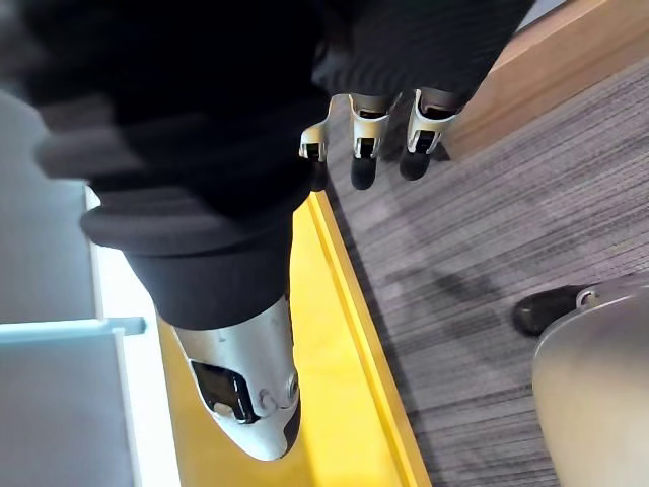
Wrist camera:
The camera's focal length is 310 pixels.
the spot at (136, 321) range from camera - 37.2 in
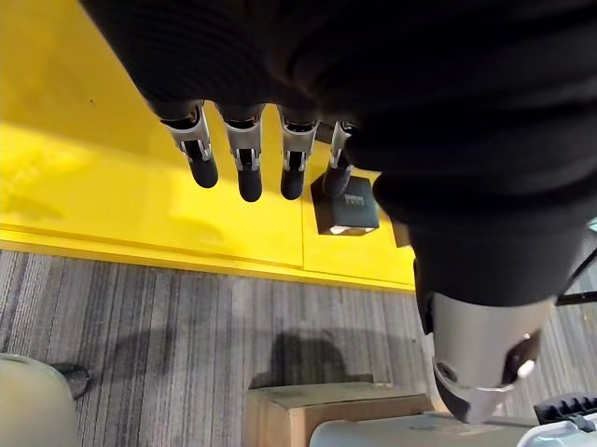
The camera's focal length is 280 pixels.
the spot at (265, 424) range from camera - 21.1 in
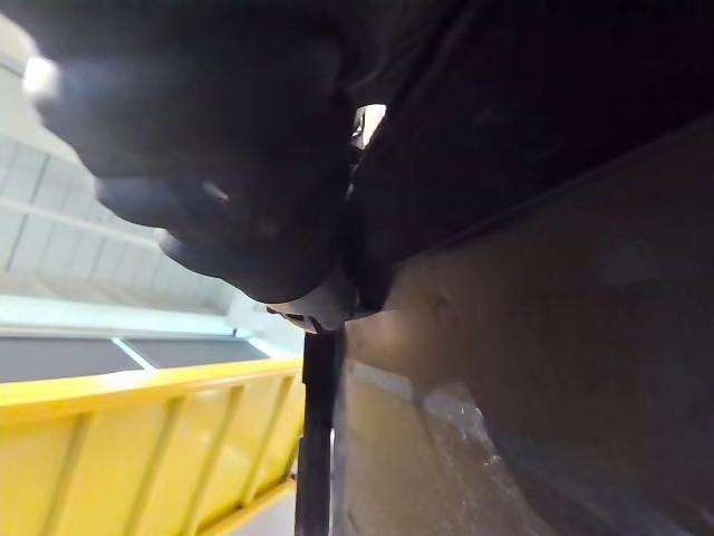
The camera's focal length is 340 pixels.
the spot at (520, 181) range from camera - 2.2 in
